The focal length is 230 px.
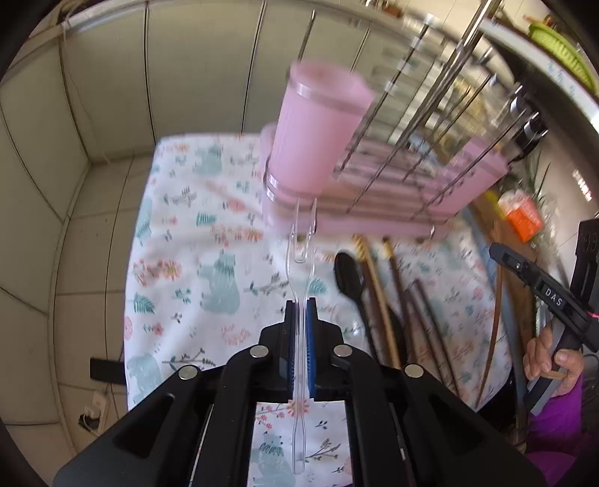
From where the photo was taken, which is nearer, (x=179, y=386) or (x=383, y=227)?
(x=179, y=386)

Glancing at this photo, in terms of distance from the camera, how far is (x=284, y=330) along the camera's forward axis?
3.62 inches

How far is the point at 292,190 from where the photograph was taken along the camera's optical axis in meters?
0.20

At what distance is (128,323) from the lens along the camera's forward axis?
0.518ft

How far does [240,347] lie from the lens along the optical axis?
18.3 centimetres

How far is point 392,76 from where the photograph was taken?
744mm

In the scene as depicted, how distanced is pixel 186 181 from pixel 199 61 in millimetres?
676

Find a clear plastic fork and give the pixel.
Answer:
[301, 271]

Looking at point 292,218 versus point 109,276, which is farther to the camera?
point 109,276

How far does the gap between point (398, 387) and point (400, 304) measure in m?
0.19

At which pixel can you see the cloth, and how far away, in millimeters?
(195, 225), 223 millimeters

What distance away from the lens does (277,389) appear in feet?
0.21

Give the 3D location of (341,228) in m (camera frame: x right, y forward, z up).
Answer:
(0.044, 0.240, 0.020)

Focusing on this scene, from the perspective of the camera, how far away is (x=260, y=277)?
221 mm

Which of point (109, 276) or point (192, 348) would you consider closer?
point (192, 348)

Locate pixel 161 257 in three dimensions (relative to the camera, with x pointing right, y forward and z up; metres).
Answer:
(-0.137, 0.198, -0.010)

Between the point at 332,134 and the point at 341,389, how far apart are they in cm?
15.1

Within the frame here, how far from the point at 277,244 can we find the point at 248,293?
6.1 cm

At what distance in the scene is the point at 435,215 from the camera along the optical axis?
0.895 feet

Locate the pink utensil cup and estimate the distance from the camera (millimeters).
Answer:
[318,131], 143 millimeters

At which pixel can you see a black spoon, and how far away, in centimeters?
[350, 279], 23.0 centimeters
